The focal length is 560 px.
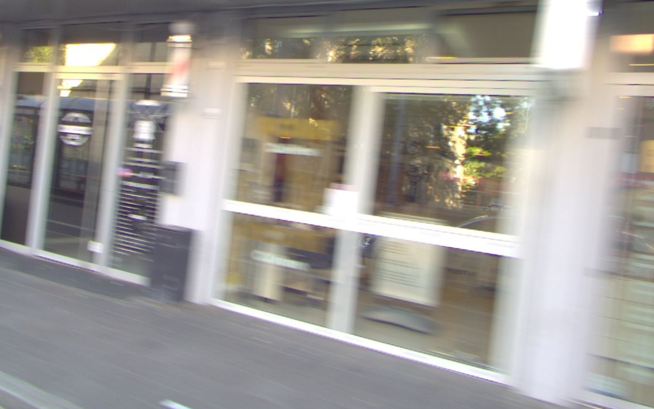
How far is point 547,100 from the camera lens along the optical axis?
4490 mm

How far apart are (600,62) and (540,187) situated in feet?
3.16

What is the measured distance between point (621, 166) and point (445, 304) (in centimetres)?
414

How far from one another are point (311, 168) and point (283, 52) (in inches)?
65.1

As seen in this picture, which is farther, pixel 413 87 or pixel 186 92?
pixel 186 92

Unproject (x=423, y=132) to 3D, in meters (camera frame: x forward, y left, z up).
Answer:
(10.69, -1.77, 1.31)

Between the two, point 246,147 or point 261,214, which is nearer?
point 261,214

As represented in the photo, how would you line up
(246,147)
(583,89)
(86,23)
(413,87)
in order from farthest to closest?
(86,23), (246,147), (413,87), (583,89)

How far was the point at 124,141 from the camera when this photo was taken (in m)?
6.23

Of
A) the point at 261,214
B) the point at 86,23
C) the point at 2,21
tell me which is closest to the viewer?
the point at 261,214

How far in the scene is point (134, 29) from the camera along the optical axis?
20.3 ft

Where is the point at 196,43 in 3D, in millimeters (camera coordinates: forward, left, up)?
(5734, 1378, 1642)

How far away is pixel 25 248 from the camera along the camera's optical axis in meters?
6.95

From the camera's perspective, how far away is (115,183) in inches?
245

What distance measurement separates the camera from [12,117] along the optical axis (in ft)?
23.2

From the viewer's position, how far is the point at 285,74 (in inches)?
211

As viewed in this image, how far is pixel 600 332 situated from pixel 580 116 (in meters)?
1.54

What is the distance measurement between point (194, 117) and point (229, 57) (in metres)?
0.70

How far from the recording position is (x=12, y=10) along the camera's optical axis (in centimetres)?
655

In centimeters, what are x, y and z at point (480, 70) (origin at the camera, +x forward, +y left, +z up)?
(469, -123, 105)

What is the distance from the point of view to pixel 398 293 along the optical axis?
6177 mm

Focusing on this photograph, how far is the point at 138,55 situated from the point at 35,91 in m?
1.80

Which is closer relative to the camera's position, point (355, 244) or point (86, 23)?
point (355, 244)
